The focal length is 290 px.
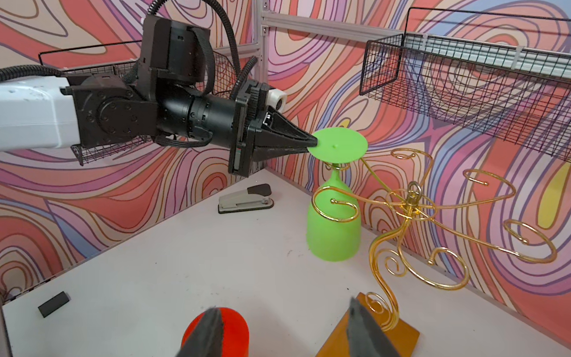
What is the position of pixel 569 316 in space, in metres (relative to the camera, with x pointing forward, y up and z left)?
(0.587, -0.240, -0.536)

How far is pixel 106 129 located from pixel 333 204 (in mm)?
287

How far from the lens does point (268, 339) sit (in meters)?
0.554

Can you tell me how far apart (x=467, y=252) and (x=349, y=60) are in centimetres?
49.8

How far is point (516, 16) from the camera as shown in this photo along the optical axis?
1.594ft

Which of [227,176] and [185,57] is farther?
[227,176]

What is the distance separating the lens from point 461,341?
57.1 cm

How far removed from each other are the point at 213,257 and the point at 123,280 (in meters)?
0.188

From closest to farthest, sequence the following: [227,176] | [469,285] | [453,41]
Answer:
[453,41], [469,285], [227,176]

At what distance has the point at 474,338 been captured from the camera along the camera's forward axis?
22.78 inches

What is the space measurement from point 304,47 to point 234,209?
1.520 ft

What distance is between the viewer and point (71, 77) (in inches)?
11.95

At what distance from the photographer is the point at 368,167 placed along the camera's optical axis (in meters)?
0.781

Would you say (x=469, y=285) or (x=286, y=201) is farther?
(x=286, y=201)

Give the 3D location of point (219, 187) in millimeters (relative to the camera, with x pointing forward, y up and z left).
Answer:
(988, -23, 225)

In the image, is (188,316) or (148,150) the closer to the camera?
(188,316)

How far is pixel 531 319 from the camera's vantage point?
0.632 meters

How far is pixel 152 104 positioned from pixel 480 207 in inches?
25.72

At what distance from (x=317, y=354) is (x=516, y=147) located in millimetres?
503

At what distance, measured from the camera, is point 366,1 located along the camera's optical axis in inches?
25.15

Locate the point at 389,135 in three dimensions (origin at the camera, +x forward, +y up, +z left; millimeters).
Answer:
(717, 102, -252)

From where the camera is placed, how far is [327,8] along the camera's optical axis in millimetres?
703

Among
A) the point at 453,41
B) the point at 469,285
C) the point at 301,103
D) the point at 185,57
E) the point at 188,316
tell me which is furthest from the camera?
the point at 301,103
